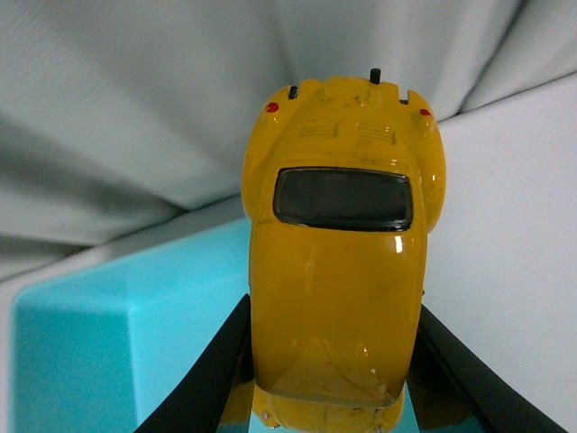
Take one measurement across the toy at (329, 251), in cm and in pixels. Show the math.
Actual size: about 3.6 cm
Edges: (249, 251), (426, 251)
Apparent size = 426 - 249 = 177 px
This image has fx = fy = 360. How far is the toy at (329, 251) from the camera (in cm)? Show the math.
Depth = focal length * actual size / apparent size = 360 * 3.6 / 177 = 7.3 cm
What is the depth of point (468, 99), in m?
0.272
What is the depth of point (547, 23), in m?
0.188
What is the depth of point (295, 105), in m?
0.082
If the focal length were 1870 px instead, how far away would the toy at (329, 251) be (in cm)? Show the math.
Depth = focal length * actual size / apparent size = 1870 * 3.6 / 177 = 38.0 cm
